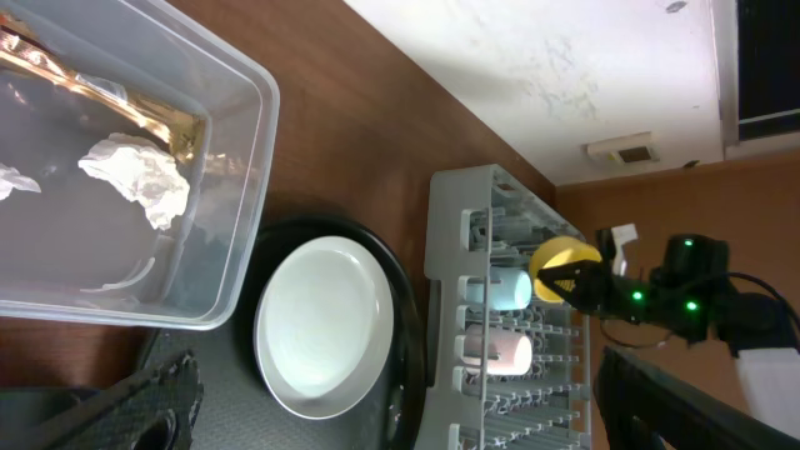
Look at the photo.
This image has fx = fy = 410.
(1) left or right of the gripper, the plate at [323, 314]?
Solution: left
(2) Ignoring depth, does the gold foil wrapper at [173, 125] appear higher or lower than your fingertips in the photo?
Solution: higher
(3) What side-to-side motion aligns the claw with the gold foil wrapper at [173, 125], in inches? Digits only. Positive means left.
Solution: 6.9
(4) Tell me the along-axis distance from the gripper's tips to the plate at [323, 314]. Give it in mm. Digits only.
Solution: 286
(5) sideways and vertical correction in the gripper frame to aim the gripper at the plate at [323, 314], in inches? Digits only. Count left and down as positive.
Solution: [3.3, 8.3]
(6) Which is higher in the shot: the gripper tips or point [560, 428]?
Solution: the gripper tips
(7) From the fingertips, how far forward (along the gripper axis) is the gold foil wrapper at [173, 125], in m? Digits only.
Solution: 0.241
